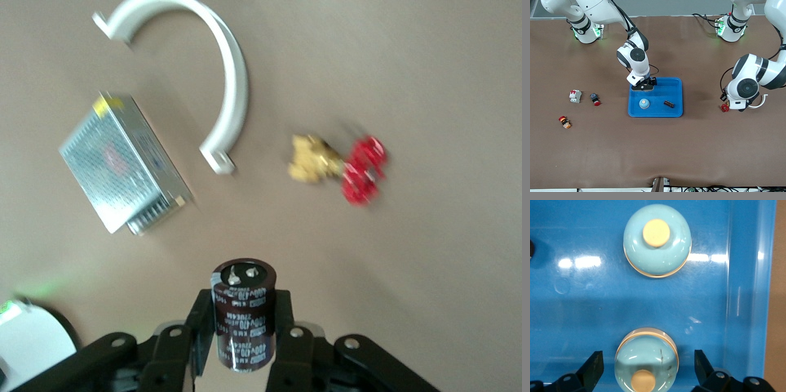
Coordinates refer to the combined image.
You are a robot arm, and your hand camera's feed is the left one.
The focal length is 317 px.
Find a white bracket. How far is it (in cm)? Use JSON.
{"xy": [236, 90], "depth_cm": 26.9}
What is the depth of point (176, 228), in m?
0.362
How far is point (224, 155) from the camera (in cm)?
30.5
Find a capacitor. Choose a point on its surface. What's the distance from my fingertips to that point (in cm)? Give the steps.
Where the fingertips would meet: at (243, 319), depth ≈ 16.4 cm
Capacitor: at (243, 306), depth ≈ 13.7 cm
Ahead = object depth - fingertip depth = 13.7 - 16.4 = -2.7 cm
Right of the fingertips ≈ 0.2 cm
Down from the fingertips ≈ -1.6 cm
Straight-line distance = √(ahead² + right² + down²) = √((-2.7)² + 0.2² + (-1.6)²) = 3.1 cm
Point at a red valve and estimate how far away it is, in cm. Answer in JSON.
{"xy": [362, 169], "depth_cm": 22.8}
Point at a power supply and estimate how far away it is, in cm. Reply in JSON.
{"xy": [122, 171], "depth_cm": 32.7}
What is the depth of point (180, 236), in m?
0.363
